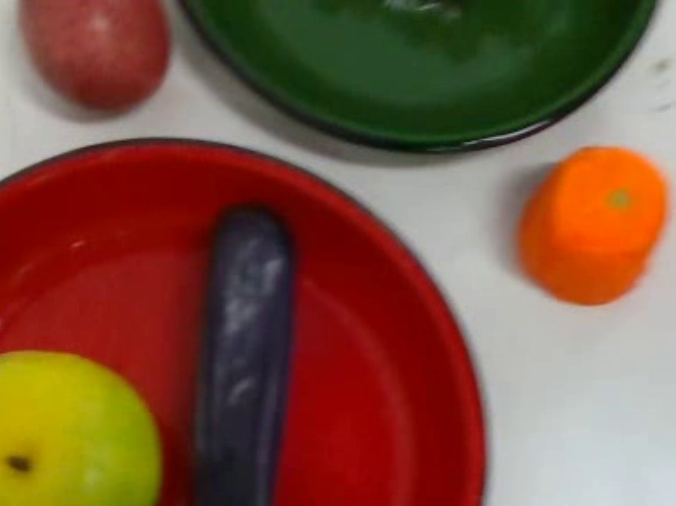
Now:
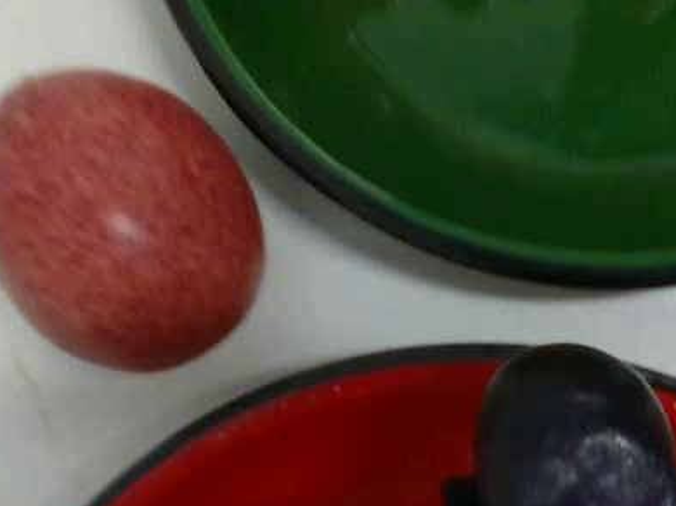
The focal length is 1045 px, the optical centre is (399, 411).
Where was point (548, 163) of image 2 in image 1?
[335, 74]
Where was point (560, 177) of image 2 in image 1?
[339, 83]
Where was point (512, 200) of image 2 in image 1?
[309, 83]
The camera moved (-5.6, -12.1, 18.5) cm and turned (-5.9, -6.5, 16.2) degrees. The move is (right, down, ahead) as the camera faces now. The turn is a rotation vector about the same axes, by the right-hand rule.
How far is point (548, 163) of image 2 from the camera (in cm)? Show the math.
Same point in image 1: (335, 74)
Lens distortion: small
With the camera's turn undone = (335, 74) rotated by (5.9, 6.5, -16.2) degrees = (342, -30)
Disparity in x = 342 - 548 = -206 px
Pixels from centre = 342 - 399 = -57 px
Depth = (focal length * move right - pixels from centre * move ahead) / disparity = (1045 * (-5.6) - (-57) * 18.5) / (-206) = (-5852 - (-1054.5)) / (-206) = -4797.5 / (-206) = 23.3 cm
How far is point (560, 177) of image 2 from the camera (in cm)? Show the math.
Same point in image 1: (339, 83)
Lens distortion: small
With the camera's turn undone = (339, 83) rotated by (5.9, 6.5, -16.2) degrees = (349, -22)
Disparity in x = 349 - 560 = -211 px
Pixels from centre = 349 - 399 = -50 px
Depth = (focal length * move right - pixels from centre * move ahead) / disparity = (1045 * (-5.6) - (-50) * 18.5) / (-211) = (-5852 - (-925)) / (-211) = -4927 / (-211) = 23.4 cm
